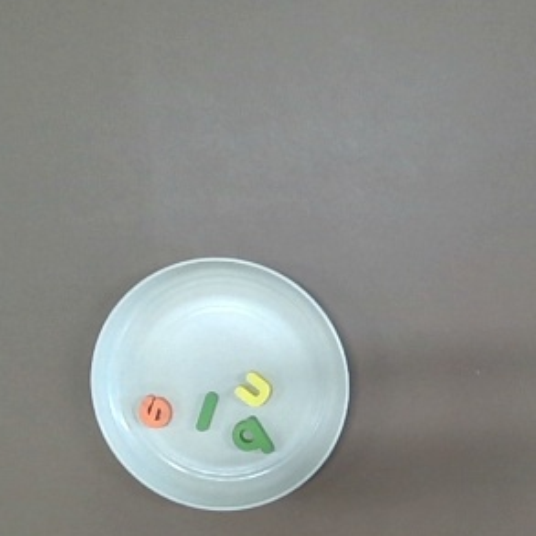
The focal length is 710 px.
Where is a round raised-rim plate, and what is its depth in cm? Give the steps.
Pixel: (205, 322)
Edge pixels: (92, 384), (348, 384)
Span in the image = 348 - 92 = 256 px
Physical span ≈ 19.9 cm
Distance = focal length · physical span / span in the image = 710 · 19.9 / 256 = 55.2 cm
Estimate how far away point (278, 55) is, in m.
0.527
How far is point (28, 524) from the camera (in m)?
0.592
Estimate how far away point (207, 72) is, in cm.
53.0
